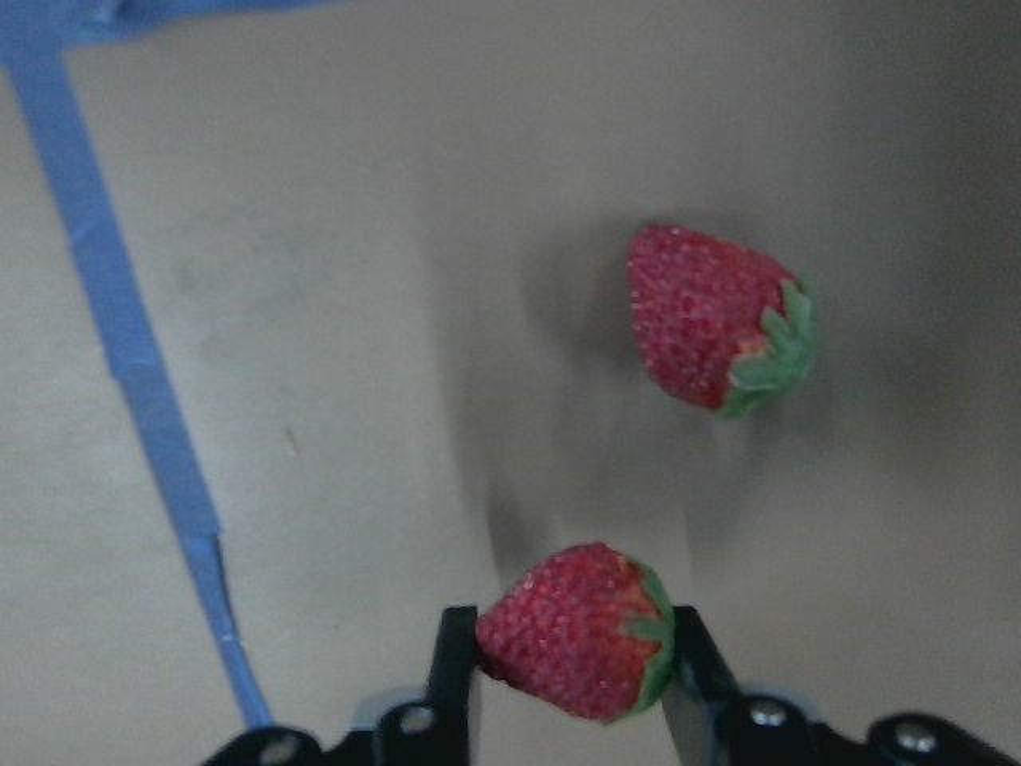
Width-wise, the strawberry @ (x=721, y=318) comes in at 34mm.
